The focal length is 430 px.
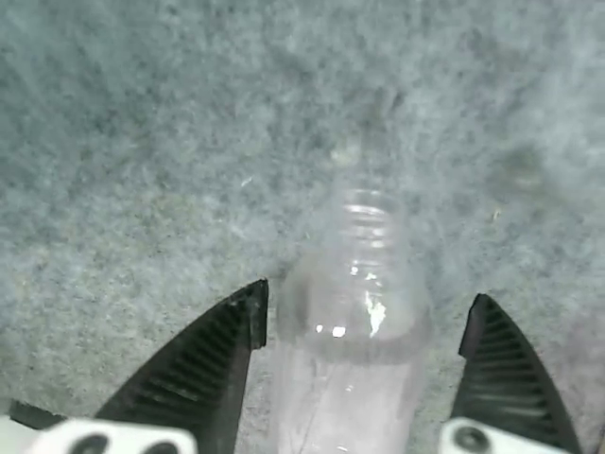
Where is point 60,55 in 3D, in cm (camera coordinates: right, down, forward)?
(-6.3, -4.4, 10.8)

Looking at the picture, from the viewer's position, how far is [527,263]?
0.426ft

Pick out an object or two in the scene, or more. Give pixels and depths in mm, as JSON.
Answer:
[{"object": "uncapped bottle", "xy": [354, 323], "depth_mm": 131}]

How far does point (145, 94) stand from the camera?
0.365ft

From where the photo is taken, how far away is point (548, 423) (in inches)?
3.10

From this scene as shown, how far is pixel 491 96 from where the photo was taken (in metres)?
0.107

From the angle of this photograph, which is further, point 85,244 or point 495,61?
point 85,244

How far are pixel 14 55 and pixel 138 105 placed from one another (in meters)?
0.033

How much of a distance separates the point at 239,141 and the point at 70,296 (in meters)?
0.083

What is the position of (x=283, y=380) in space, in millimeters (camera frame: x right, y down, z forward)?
(-10, 52, 147)

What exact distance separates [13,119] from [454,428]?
0.429 ft

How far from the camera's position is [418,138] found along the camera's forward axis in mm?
113

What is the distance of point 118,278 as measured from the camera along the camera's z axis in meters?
0.140

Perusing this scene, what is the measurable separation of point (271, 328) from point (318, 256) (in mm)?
29

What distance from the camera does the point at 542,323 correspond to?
14.0cm

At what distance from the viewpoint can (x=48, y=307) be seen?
14.8cm

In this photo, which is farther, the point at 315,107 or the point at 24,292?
the point at 24,292
